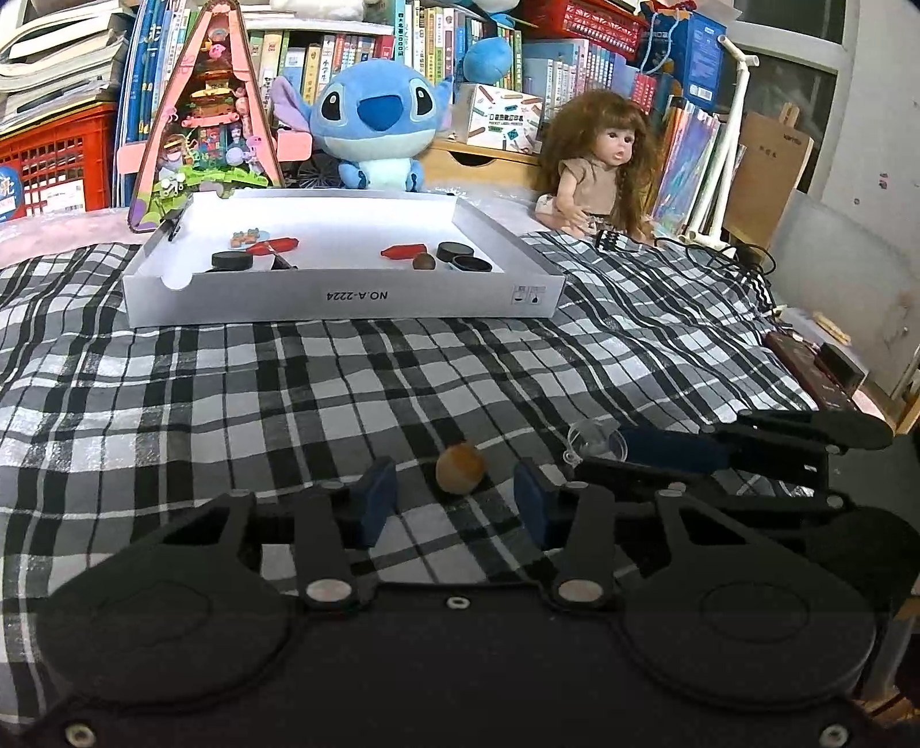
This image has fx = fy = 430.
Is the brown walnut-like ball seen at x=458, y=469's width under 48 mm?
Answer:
yes
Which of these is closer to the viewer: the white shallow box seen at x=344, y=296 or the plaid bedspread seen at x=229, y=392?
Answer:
plaid bedspread
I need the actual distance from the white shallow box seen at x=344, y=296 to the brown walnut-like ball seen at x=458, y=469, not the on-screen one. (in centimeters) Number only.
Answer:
13.6
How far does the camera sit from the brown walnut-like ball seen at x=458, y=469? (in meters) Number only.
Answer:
0.166
